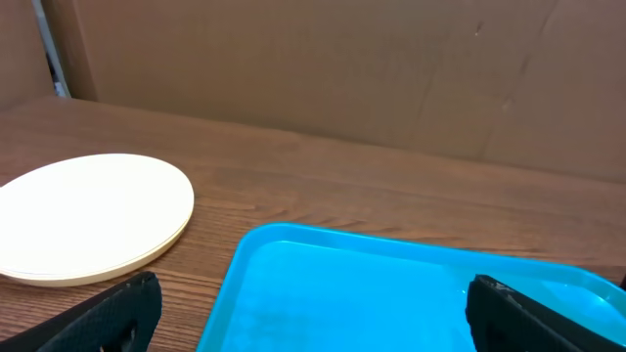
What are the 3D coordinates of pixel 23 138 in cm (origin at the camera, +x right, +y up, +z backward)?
(-43.2, 5.7, -46.7)

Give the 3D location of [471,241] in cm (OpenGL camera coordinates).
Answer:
(19.8, -8.0, -39.7)

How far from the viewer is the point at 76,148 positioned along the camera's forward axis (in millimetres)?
462

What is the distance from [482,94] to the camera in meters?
0.554

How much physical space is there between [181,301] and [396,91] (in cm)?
47.1

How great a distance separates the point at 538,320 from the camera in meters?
0.067

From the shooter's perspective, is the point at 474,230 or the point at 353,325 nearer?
the point at 353,325

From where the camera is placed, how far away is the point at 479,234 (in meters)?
0.411

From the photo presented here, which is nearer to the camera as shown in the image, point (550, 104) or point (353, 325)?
point (353, 325)

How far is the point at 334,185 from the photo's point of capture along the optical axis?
1.534 feet

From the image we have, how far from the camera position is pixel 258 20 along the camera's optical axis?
1.722 feet

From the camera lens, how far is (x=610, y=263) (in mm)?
393

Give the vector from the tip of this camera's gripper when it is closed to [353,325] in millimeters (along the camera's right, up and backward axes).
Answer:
(34, -92, -174)

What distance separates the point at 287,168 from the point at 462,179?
0.297 m

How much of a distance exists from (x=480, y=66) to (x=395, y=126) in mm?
171

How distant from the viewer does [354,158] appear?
0.550 m

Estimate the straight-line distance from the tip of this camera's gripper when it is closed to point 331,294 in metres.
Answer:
0.212

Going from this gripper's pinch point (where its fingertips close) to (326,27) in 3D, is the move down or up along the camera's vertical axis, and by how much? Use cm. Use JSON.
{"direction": "up", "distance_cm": 27.8}

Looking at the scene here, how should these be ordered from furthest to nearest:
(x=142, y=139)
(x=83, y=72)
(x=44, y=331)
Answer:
(x=83, y=72), (x=142, y=139), (x=44, y=331)

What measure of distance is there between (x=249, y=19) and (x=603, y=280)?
1.938ft

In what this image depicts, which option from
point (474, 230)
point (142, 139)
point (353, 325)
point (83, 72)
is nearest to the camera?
point (353, 325)

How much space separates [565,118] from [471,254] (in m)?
0.406

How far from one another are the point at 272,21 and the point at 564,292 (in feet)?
1.781

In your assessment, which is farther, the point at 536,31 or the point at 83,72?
the point at 83,72

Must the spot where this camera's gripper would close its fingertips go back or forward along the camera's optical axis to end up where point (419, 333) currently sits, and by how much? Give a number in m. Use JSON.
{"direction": "forward", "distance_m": 0.175}

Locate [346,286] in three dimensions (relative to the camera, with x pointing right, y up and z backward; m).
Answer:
(0.031, -0.105, -0.303)

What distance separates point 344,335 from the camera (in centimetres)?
26.0
